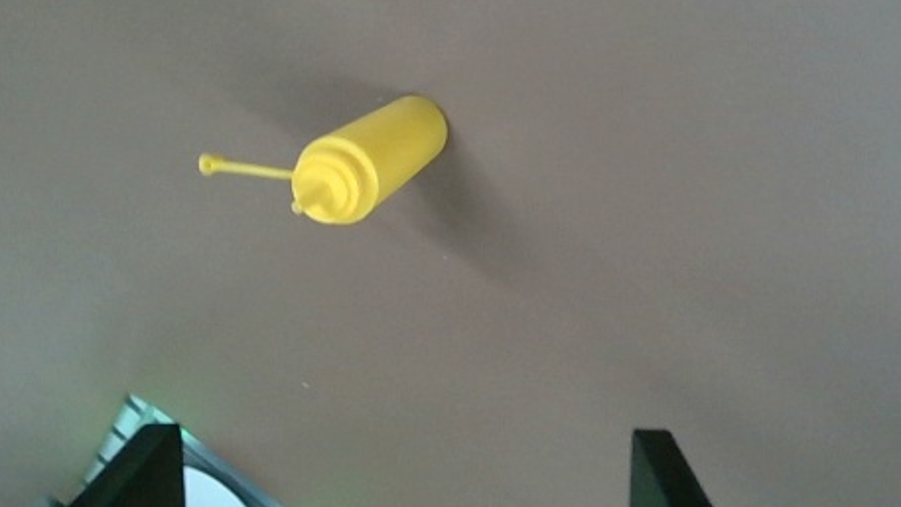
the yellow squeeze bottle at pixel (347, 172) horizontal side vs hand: Left.
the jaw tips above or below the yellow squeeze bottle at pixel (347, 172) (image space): Below.
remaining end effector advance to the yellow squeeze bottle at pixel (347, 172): 23.1 centimetres.
